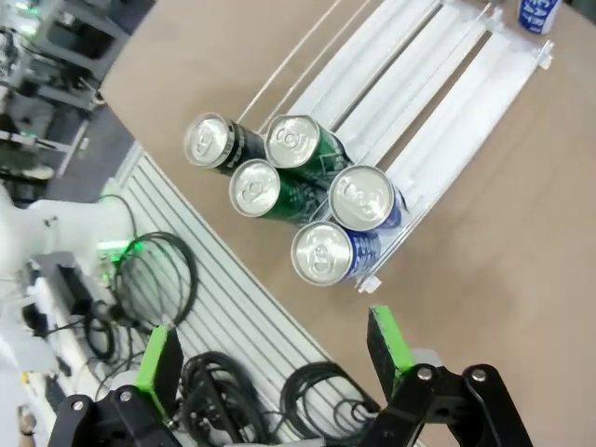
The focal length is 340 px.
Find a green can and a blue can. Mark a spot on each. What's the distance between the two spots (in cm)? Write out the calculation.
Green can: pixel (299, 146), depth ≈ 27.6 cm
Blue can: pixel (330, 253), depth ≈ 26.5 cm
Gap across the image ≈ 9.2 cm
Depth gap = 27.6 − 26.5 = 1.1 cm
Straight-line distance = √(gap across the image² + depth gap²) = √(9.2² + 1.1²) = 9.3 cm
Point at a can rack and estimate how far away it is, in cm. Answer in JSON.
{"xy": [400, 58], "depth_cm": 37.5}
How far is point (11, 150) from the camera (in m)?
1.81
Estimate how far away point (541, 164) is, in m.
0.32
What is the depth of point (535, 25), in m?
0.29
